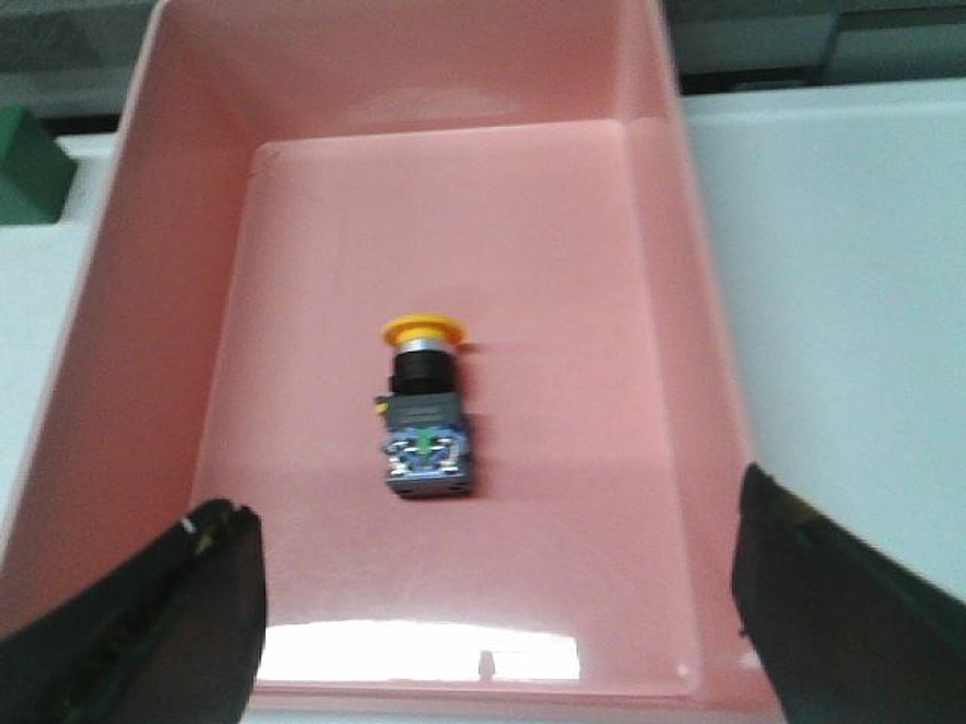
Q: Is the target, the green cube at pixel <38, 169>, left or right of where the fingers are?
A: left
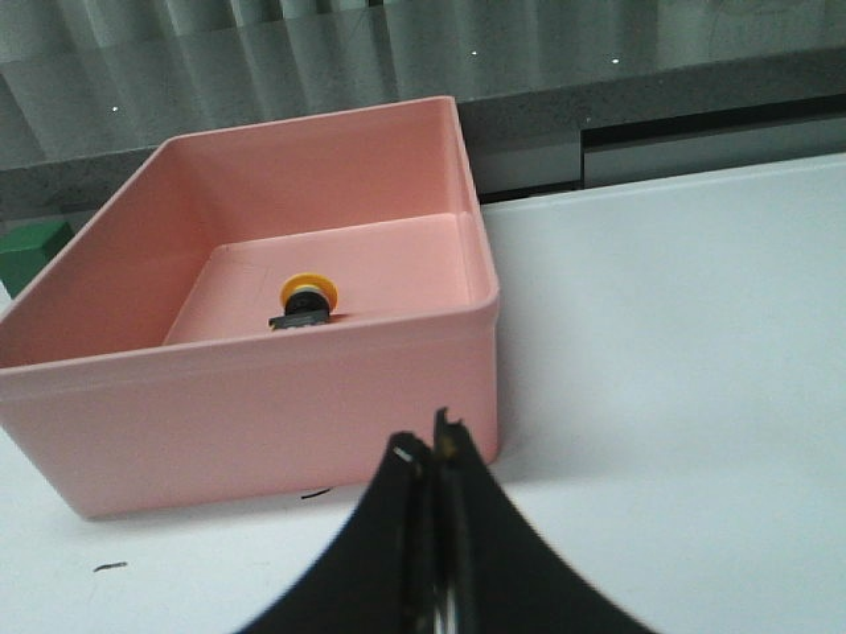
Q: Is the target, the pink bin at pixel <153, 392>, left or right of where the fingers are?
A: left
